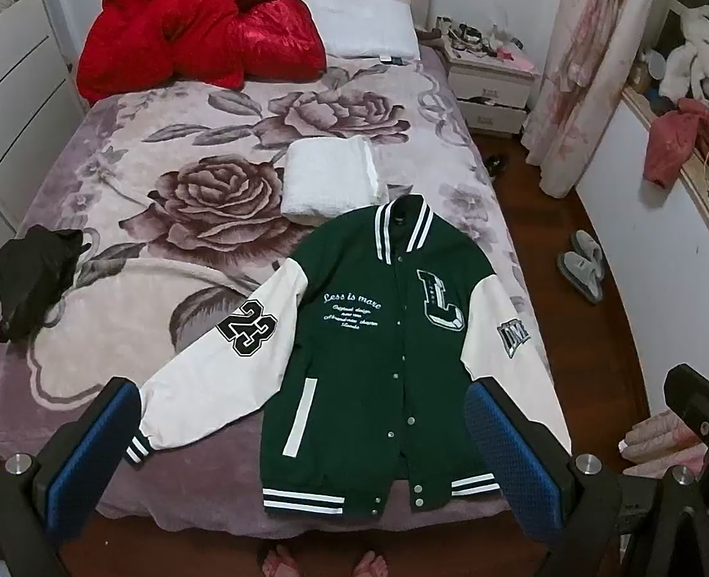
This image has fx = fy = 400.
Given 1000 mm, is the point at (271, 506) nearer the camera than that?
Yep
Given 400 mm, is the point at (264, 253) nearer the camera than that?
Nope
Given 1800 mm, is the point at (130, 288) nearer the camera than that?
Yep
Given 1000 mm, is the point at (603, 376) nearer the camera than that?
Nope
Given 970 mm, is the point at (312, 481) nearer the camera than that?
Yep
Given 1000 mm, is the point at (310, 385) nearer the camera than that?
Yep
How far off is the point at (426, 74) from whoever took this picture?
Approximately 1356 mm
